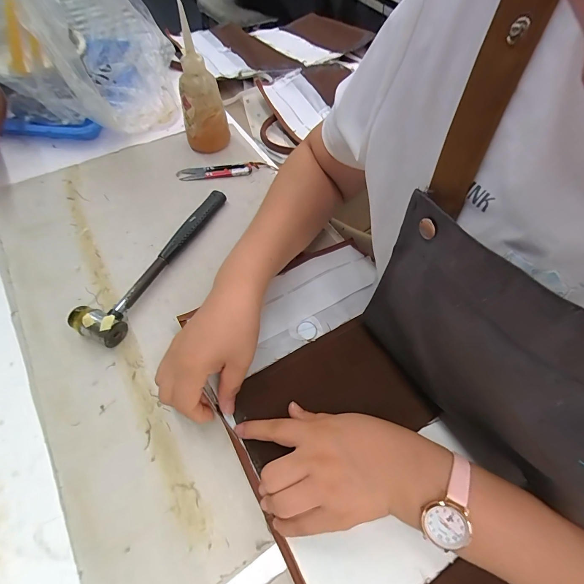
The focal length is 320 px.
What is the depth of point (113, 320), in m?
0.371
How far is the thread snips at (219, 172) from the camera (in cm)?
47.5
